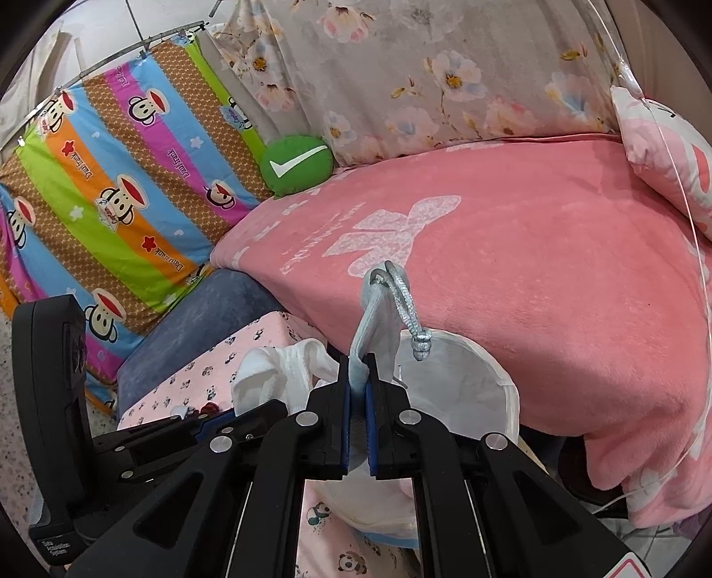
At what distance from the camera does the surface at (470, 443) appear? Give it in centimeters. 7.2cm from the camera.
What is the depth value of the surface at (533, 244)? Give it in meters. Its depth is about 0.323m.
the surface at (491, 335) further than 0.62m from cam No.
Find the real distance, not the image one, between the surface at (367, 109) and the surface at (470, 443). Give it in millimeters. It's about 1059mm.
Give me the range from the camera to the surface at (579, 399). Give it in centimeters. Around 21.4cm.
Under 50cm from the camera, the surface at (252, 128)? No.
